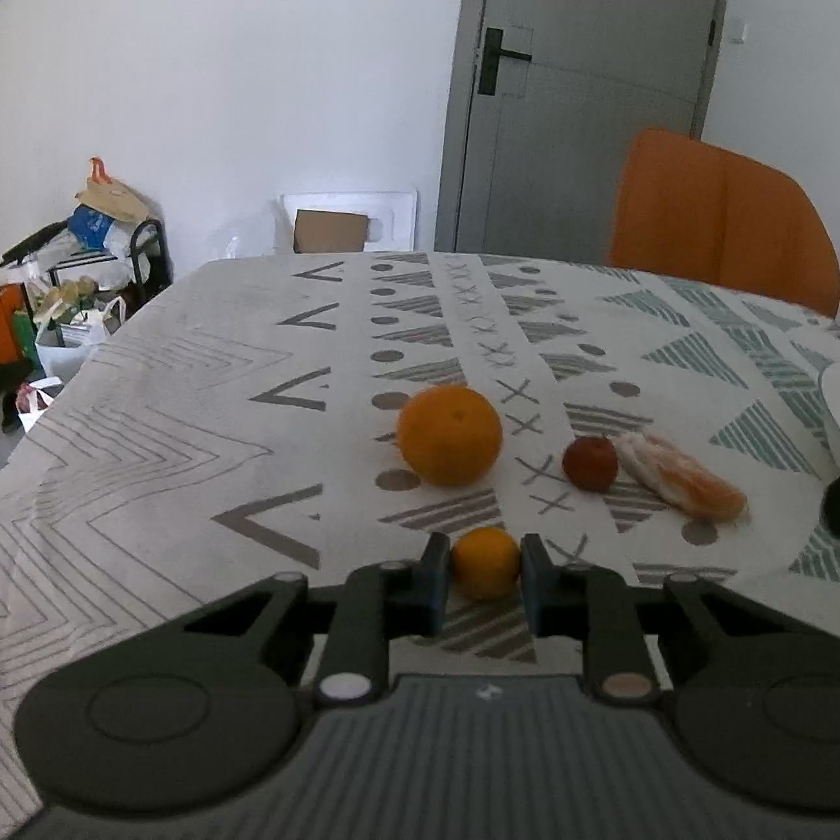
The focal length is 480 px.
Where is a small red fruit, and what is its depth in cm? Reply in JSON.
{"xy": [590, 462], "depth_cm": 20.1}
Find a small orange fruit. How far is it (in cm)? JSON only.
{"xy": [485, 561], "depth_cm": 13.3}
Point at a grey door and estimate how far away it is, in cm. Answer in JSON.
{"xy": [583, 123], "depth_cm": 132.2}
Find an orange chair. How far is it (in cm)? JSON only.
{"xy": [725, 219], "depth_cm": 66.9}
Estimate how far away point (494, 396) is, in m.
0.240
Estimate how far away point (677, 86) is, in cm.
124.3
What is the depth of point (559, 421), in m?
0.235
